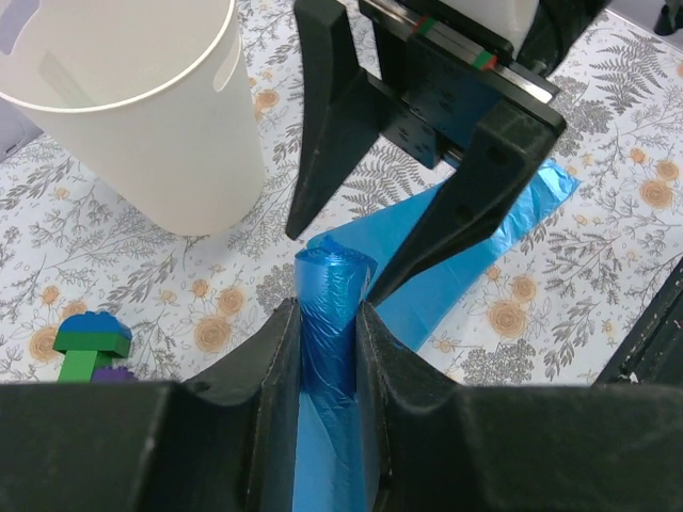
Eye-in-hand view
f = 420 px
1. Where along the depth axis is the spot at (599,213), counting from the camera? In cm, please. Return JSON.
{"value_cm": 50.5}
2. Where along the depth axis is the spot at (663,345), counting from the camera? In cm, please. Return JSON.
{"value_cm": 45.4}
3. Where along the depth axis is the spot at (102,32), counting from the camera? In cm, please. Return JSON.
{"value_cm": 39.2}
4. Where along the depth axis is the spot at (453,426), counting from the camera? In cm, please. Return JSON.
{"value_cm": 3.3}
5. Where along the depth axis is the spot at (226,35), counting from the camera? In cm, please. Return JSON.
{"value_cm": 29.1}
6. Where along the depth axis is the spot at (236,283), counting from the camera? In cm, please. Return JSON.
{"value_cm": 47.8}
